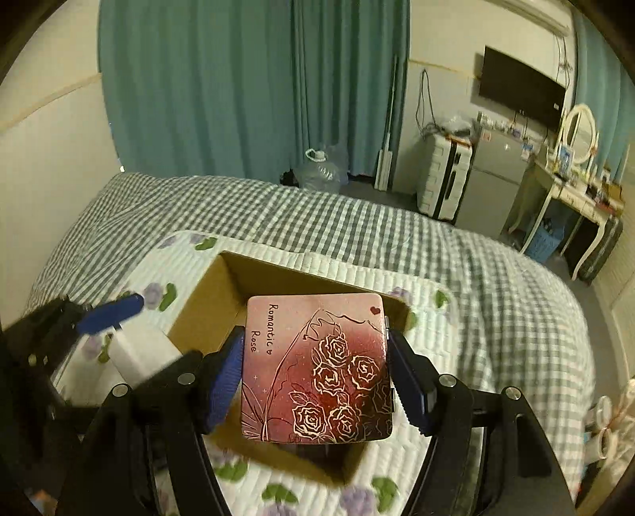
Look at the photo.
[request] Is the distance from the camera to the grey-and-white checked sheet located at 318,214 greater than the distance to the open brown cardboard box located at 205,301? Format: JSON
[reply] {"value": true}
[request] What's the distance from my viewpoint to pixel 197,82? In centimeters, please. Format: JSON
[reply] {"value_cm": 88.8}
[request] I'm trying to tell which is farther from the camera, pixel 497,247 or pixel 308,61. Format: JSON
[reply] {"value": "pixel 308,61"}
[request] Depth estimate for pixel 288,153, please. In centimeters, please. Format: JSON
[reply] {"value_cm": 199.1}
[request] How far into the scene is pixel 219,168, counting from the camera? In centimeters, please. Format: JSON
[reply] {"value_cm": 128.1}
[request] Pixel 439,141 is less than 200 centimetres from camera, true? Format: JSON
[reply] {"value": true}
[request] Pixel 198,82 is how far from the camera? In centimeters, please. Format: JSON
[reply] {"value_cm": 88.6}
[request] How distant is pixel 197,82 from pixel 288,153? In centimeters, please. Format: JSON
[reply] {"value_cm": 116.3}
